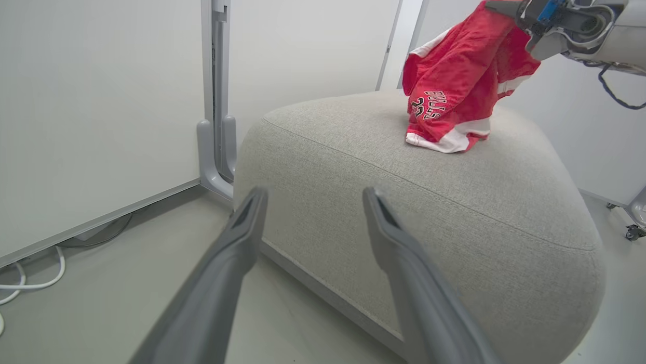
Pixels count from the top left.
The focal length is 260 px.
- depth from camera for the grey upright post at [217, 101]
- approx. 65.4 cm
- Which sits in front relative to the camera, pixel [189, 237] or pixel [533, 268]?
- pixel [533, 268]
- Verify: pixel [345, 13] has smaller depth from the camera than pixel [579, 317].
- no
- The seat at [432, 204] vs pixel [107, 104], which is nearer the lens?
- the seat at [432, 204]
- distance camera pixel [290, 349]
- approx. 43.7 cm
